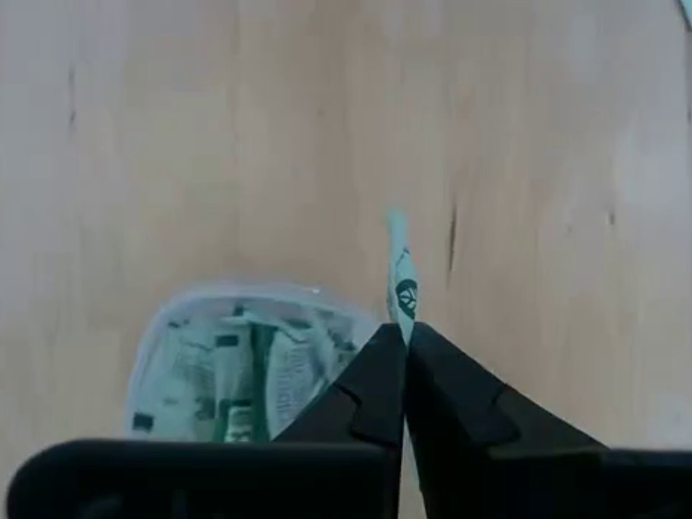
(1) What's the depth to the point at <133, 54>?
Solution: 7.7 in.
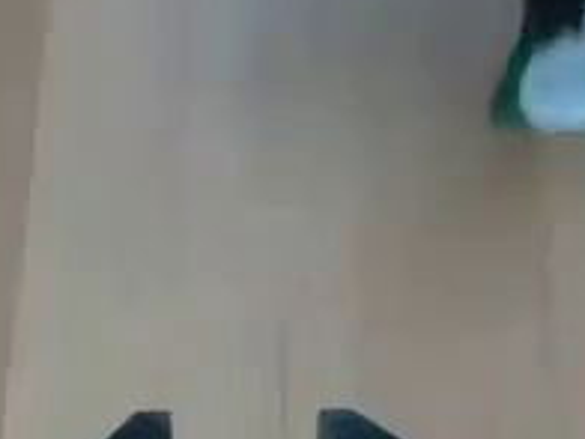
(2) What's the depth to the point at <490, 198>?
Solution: 10.1 in.
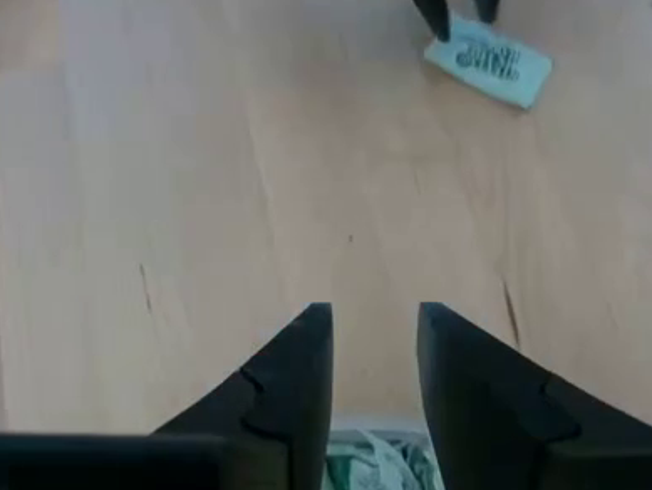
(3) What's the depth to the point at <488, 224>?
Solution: 10.2 in.
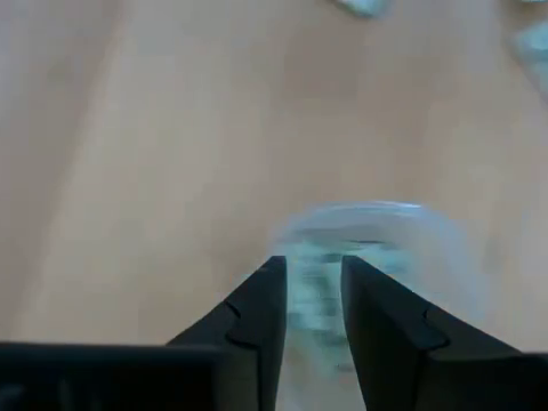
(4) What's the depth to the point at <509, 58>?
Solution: 9.3 in.
